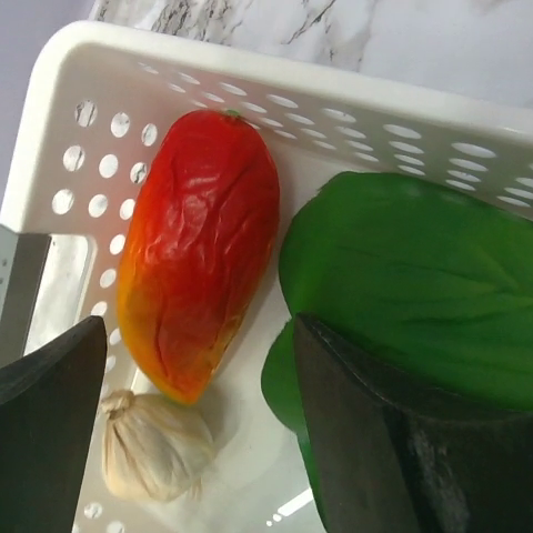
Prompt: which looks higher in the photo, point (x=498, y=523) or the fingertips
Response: The fingertips.

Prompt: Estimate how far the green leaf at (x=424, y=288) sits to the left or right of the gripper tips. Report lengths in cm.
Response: 6.7 centimeters to the right.

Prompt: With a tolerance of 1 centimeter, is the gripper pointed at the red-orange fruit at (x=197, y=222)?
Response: No.

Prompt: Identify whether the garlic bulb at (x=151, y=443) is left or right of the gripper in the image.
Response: Left.

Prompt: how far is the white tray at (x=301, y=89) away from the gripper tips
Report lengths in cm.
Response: 8.4 centimeters.

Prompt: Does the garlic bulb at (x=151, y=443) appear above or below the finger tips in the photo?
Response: Below.

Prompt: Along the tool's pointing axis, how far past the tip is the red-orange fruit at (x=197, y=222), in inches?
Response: 0.8 inches.

